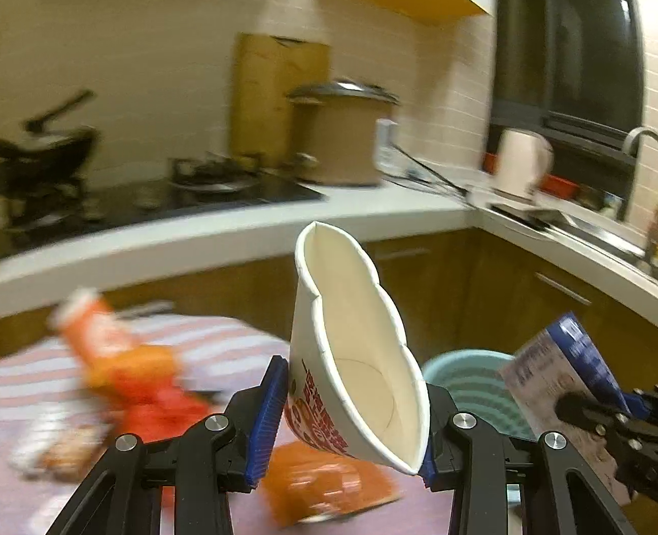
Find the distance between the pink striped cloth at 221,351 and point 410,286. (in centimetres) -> about 45.3 centimetres
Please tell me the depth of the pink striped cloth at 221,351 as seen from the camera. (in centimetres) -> about 32.8 centimetres
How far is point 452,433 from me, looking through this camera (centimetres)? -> about 7.1 centimetres
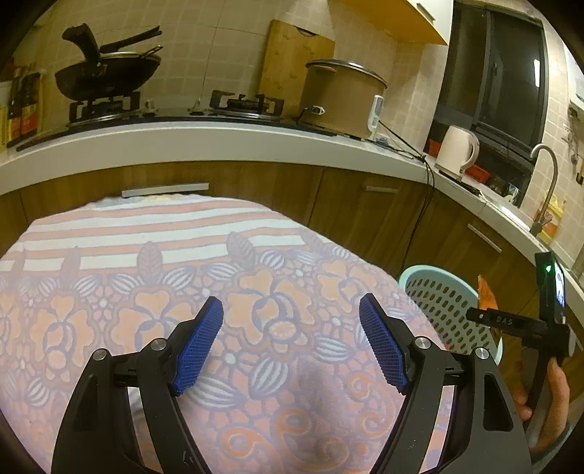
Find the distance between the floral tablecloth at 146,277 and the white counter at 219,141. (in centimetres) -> about 21.3 centimetres
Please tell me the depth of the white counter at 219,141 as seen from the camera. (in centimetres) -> about 28.9 centimetres
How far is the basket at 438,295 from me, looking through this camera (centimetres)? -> about 42.3 centimetres
